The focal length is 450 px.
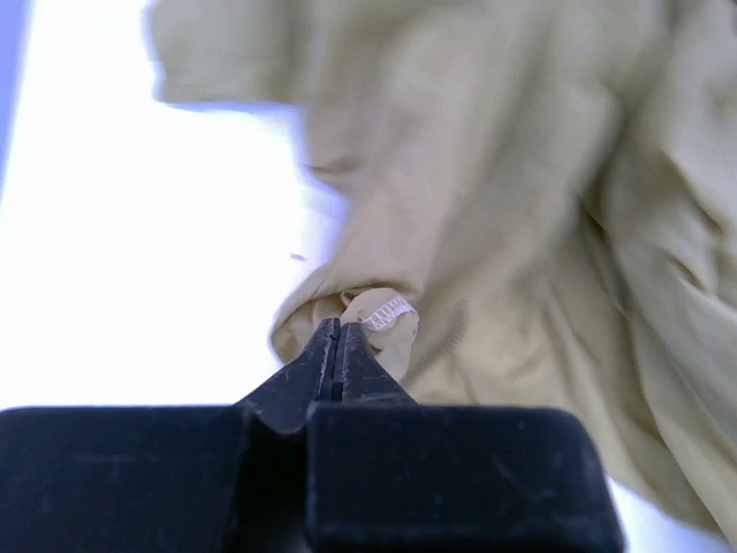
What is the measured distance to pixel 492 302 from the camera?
10.61 inches

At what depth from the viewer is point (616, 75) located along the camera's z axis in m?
0.195

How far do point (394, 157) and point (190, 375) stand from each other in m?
0.223

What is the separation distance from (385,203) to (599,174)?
10.8 centimetres

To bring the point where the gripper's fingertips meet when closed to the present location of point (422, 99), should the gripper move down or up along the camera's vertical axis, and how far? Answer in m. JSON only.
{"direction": "up", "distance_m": 0.102}

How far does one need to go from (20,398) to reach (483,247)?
0.392m

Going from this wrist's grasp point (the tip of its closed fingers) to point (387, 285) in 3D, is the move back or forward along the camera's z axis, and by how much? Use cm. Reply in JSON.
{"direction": "forward", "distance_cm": 8.4}

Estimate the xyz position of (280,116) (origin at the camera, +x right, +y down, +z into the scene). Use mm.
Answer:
(-53, -109, 300)

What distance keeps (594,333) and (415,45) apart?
18.7 cm

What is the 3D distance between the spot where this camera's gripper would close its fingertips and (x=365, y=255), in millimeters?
85

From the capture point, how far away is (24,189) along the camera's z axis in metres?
0.354

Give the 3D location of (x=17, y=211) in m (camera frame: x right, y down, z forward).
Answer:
(-0.274, -0.056, 0.358)

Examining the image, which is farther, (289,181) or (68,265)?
(68,265)

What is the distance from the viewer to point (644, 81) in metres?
0.188

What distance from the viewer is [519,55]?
20.2 cm

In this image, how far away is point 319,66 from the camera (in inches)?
10.17

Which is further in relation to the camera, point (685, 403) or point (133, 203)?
point (133, 203)

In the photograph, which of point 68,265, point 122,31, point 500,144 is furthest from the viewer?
point 68,265

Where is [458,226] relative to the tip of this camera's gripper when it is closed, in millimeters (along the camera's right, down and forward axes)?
(60, -47, 100)

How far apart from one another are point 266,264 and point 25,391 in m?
0.245

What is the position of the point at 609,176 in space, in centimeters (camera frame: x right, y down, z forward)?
(11.9, -5.0, 21.3)

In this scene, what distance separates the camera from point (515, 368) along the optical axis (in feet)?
0.903

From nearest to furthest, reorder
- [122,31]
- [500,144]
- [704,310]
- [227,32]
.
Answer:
[704,310]
[500,144]
[227,32]
[122,31]

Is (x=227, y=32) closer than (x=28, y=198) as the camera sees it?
Yes

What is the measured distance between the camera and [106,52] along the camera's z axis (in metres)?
0.326

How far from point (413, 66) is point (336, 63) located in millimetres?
62

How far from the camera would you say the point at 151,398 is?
1.134 ft
